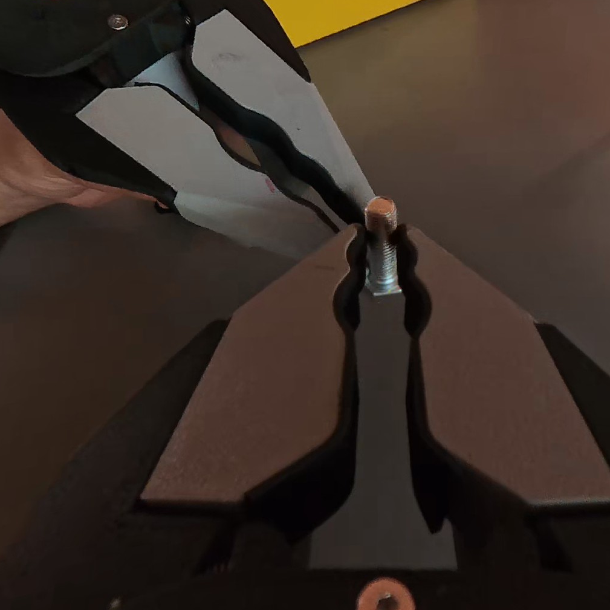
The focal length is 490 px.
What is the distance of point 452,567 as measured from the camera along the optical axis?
16.5cm

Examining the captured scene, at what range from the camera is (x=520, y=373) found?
0.263ft

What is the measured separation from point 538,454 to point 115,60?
17.5 cm

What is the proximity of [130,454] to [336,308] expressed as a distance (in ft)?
0.144

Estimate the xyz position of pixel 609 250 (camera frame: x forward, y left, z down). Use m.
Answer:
(0.197, -0.137, -0.025)

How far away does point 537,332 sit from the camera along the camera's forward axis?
0.289 ft

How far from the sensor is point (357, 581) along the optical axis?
0.054 m

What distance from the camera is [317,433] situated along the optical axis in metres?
0.075

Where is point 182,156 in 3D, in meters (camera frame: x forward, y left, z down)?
(0.158, 0.036, -0.047)

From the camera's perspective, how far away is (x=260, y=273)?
9.72 inches

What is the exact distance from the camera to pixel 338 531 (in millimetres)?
182

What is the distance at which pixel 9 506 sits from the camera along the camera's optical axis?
226mm

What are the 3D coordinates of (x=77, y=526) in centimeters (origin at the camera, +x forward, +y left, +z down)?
(6.8, 2.7, 2.7)

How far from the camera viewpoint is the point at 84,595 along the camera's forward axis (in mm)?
61
